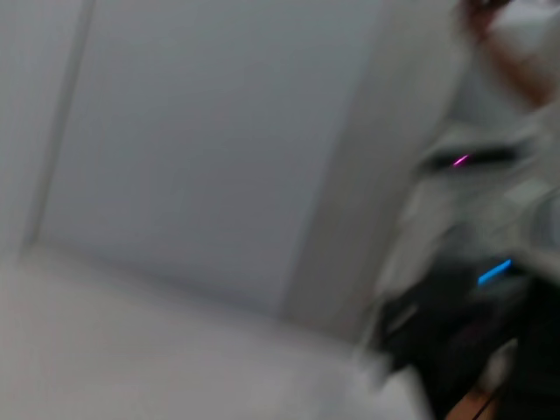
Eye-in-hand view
**Question:** So which is further, the spot at pixel (x=216, y=402) or the spot at pixel (x=145, y=248)?
**Answer:** the spot at pixel (x=145, y=248)

**Question:** Along the viewing direction, how far away is the spot at pixel (x=290, y=247)? No need to be exact. Don't use digits.
**Answer:** eighty-five centimetres

**Question:** Distance from the spot at pixel (x=290, y=247) to the spot at pixel (x=234, y=192)? No need to be exact. Don't use digits.
**Answer:** thirteen centimetres

**Question:** I'd like the distance from the camera to the spot at pixel (x=190, y=234). No need to be exact. Don't use digits.
**Answer:** eighty-two centimetres

**Question:** What depth would a depth sensor at the camera report for the spot at pixel (x=112, y=15)? No need to be exact. Don't use digits.
**Answer:** seventy-five centimetres

**Question:** I'd like the distance from the camera to the spot at pixel (x=234, y=192). No need to be exact. Don't use digits.
**Answer:** eighty-one centimetres

**Question:** what is distance of the spot at pixel (x=52, y=276) to the camera
No need to be exact. Don't use digits.
**Answer:** eighty centimetres

